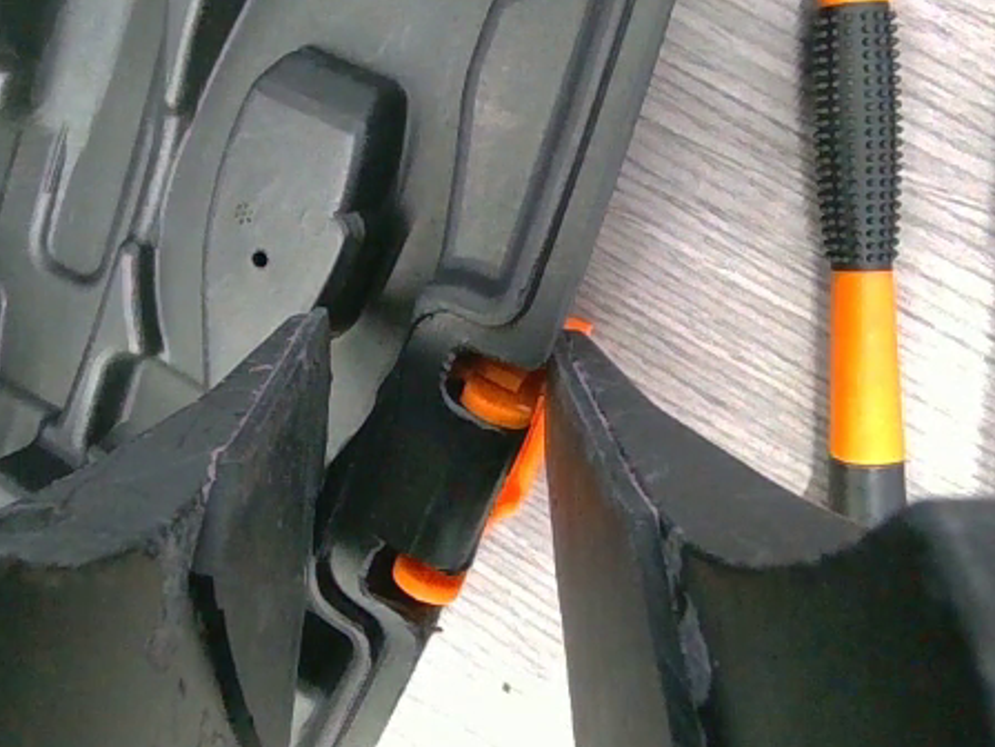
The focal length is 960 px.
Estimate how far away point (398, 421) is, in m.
0.138
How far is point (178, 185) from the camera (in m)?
0.164
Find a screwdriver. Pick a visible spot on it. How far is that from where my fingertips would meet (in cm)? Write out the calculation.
Where the fingertips would meet: pixel (434, 345), depth ~ 14.9 cm
Screwdriver: pixel (851, 76), depth ~ 15.0 cm
Forward = object depth - fingertip depth = 15.0 - 14.9 = 0.1 cm
Right of the fingertips ~ 6.5 cm
Down from the fingertips ~ -4.2 cm
Total distance = sqrt(forward**2 + right**2 + down**2) = sqrt(0.1**2 + 6.5**2 + (-4.2)**2) = 7.7 cm
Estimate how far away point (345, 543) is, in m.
0.139
